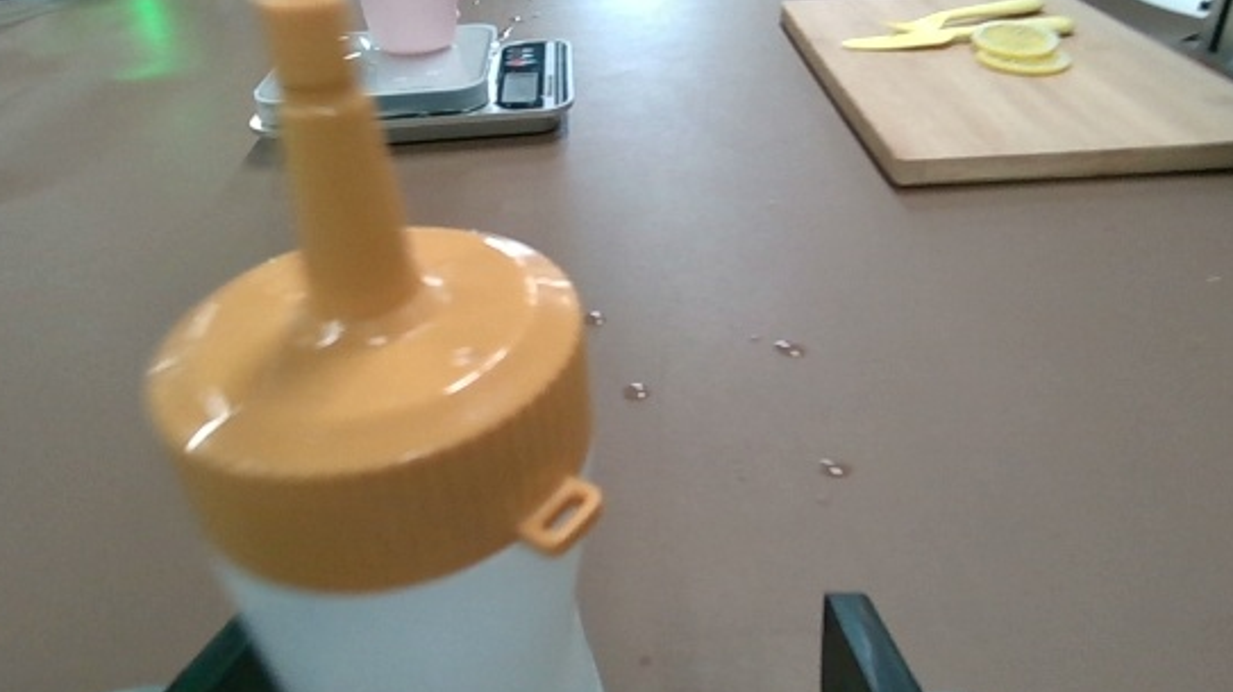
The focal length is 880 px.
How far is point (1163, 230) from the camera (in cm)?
42.9
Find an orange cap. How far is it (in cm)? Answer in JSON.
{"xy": [371, 414], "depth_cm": 8.1}
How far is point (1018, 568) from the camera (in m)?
0.264
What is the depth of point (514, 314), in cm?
9.1
